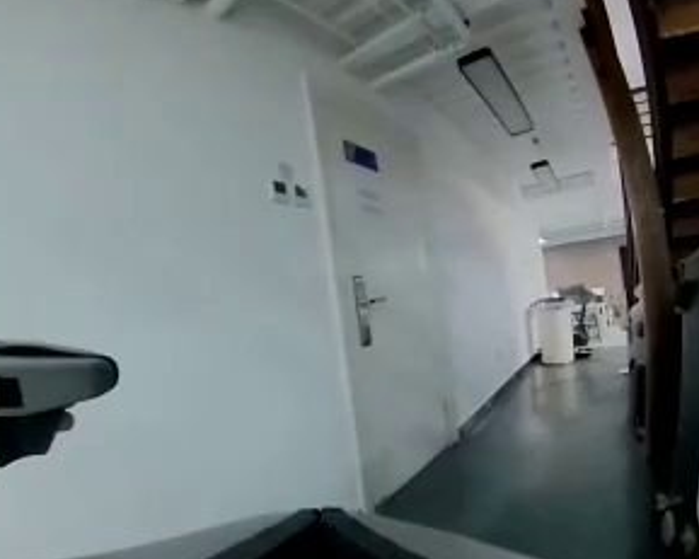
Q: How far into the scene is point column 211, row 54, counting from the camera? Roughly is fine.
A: It's 128 centimeters away.
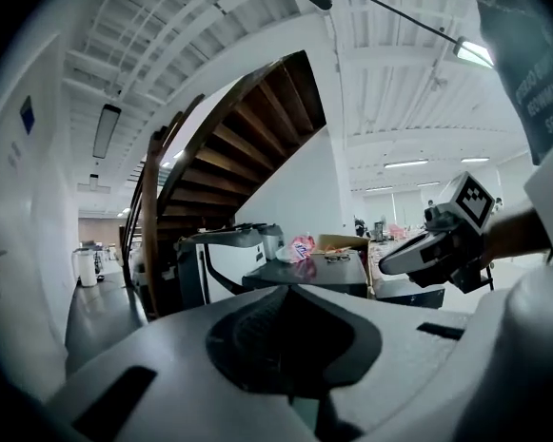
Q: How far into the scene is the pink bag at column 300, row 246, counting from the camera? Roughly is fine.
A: It's 96 centimeters away.
